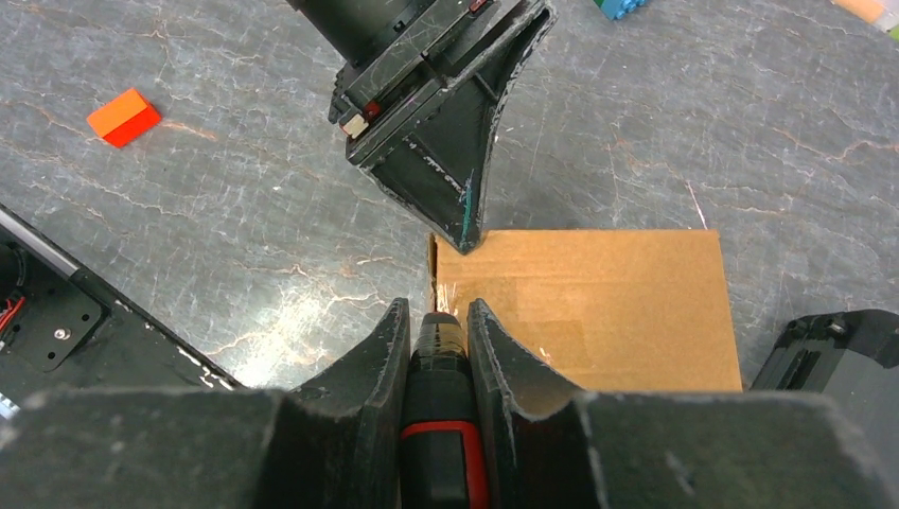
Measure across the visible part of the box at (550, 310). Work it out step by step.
Real span ≈ 15.9 cm
Endpoints: (437, 310), (729, 310)
Span in pixels = 729 - 437 = 292 px
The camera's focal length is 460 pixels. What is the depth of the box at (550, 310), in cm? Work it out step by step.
Depth = focal length * real span / span in pixels = 460 * 15.9 / 292 = 25.0 cm
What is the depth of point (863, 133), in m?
0.489
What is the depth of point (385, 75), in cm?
18.5
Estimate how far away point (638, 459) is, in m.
0.033
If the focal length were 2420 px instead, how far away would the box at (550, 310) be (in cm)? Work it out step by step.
Depth = focal length * real span / span in pixels = 2420 * 15.9 / 292 = 131.8 cm
